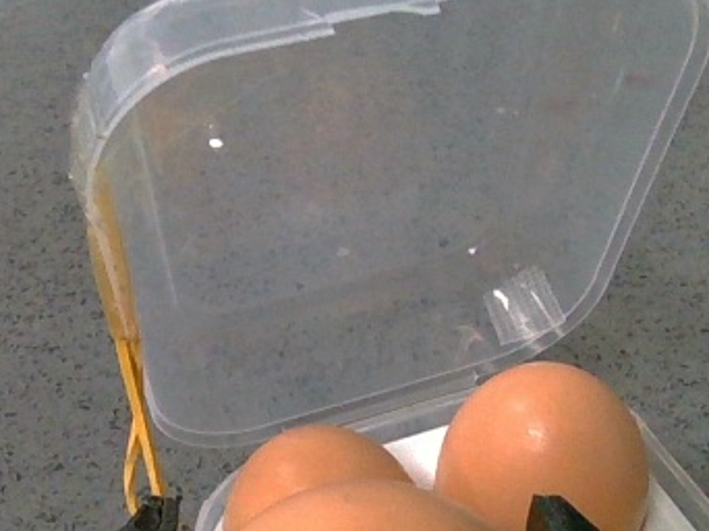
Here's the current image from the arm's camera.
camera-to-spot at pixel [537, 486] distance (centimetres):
15.4
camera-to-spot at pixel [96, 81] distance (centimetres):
11.3
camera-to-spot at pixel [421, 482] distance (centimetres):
17.8
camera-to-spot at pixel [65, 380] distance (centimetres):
25.0
